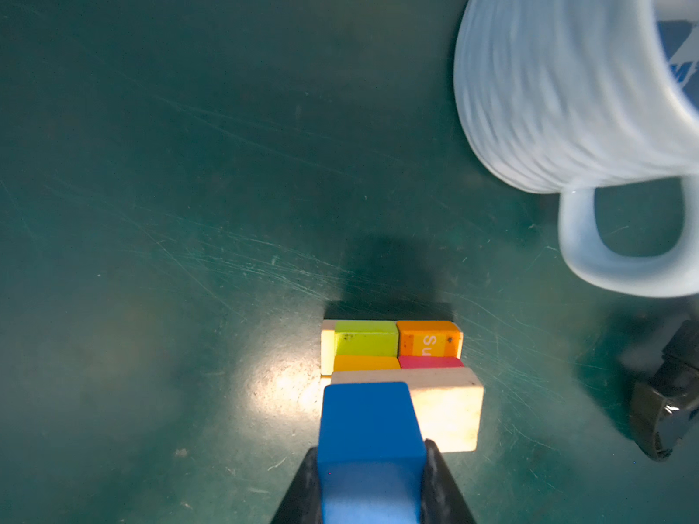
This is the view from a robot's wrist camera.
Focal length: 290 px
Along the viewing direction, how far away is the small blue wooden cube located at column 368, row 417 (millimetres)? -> About 91 millimetres
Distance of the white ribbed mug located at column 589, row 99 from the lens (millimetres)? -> About 74 millimetres
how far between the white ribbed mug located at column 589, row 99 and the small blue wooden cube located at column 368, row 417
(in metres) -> About 0.102 metres
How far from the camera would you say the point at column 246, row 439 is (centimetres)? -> About 17.7 centimetres
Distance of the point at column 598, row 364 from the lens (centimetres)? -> About 16.9 centimetres
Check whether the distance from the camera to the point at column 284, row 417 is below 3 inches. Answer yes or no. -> No
